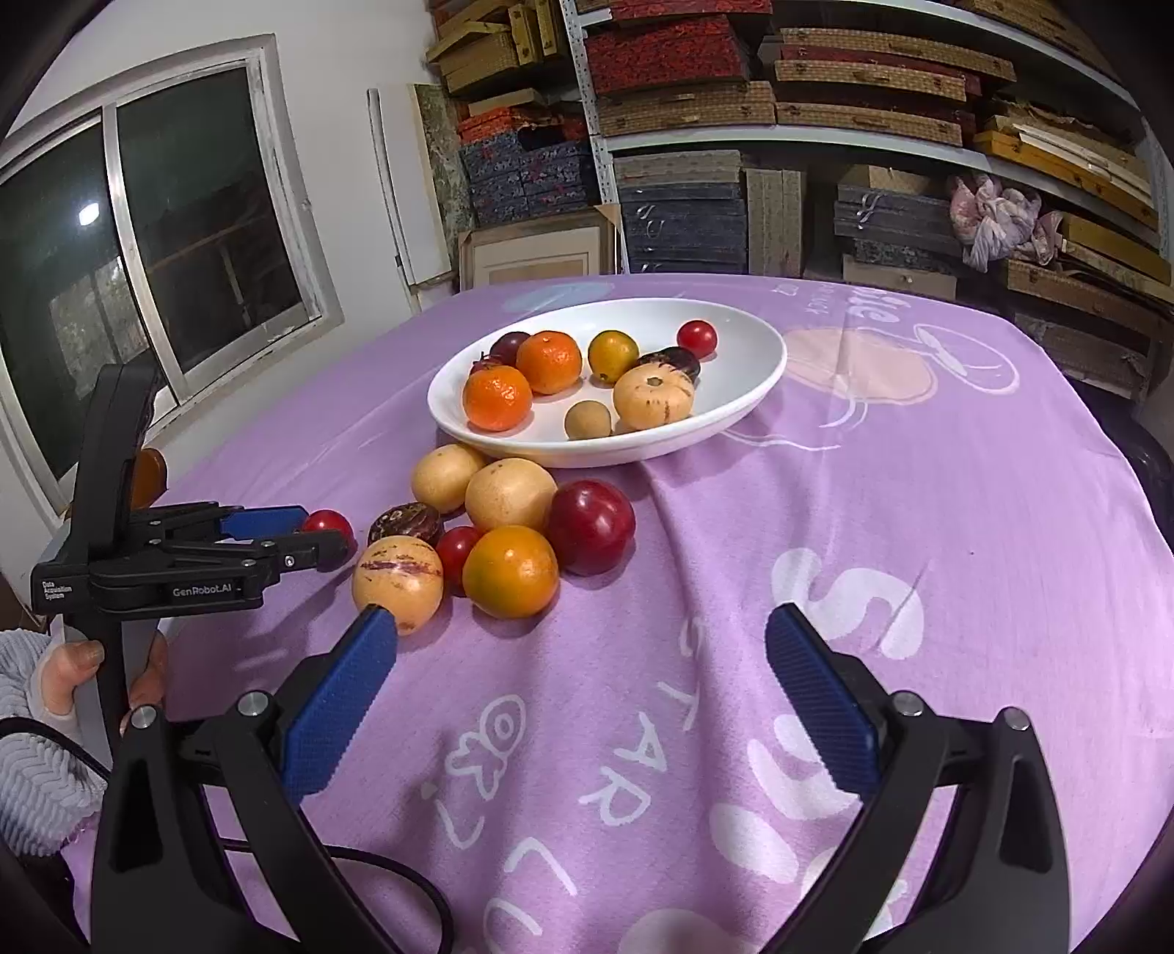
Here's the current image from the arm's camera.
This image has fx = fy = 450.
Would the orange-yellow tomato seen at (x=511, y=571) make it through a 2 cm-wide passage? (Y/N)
N

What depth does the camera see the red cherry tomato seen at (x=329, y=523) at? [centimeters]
22.3 cm

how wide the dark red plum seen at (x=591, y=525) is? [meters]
0.037 m

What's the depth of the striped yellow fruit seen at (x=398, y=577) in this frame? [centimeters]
16.6 cm

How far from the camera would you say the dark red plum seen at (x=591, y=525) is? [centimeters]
18.4 cm

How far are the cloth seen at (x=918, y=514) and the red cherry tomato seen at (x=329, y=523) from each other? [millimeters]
317 mm

